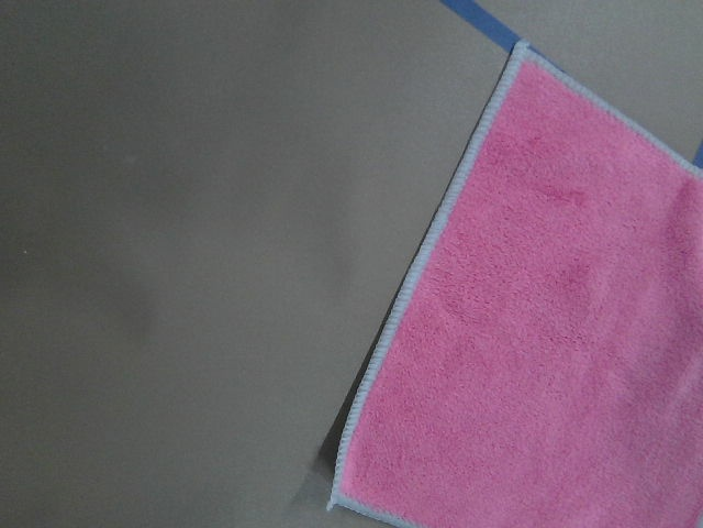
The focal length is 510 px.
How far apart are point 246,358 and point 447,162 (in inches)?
5.32

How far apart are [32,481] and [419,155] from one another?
0.735 feet

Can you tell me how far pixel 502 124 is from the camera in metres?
0.258

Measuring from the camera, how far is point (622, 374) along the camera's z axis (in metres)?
0.289

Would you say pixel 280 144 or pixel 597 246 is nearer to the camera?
pixel 280 144

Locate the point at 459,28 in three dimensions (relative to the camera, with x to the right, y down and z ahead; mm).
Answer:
(53, -116, 248)

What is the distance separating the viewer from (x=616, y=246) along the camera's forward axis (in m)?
0.282

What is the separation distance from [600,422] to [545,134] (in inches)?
6.43

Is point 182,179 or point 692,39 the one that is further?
point 692,39

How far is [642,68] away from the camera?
27.9cm

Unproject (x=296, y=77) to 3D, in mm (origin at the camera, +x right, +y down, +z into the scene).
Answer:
(-25, -84, 229)

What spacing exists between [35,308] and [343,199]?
0.138 metres

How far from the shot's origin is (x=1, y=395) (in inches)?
8.19

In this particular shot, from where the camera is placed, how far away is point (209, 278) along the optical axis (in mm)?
226

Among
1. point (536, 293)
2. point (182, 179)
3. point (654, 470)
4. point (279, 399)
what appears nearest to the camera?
point (182, 179)

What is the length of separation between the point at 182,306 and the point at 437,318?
122 millimetres

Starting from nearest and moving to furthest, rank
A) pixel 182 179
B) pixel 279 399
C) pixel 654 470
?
pixel 182 179 → pixel 279 399 → pixel 654 470

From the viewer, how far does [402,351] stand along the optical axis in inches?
9.95

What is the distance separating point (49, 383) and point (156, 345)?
1.75 inches

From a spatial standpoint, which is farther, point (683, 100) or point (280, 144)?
point (683, 100)

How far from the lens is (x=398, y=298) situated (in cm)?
25.0

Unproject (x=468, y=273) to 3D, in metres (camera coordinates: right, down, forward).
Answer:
(0.059, 0.004, 0.259)

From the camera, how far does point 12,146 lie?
20.1cm
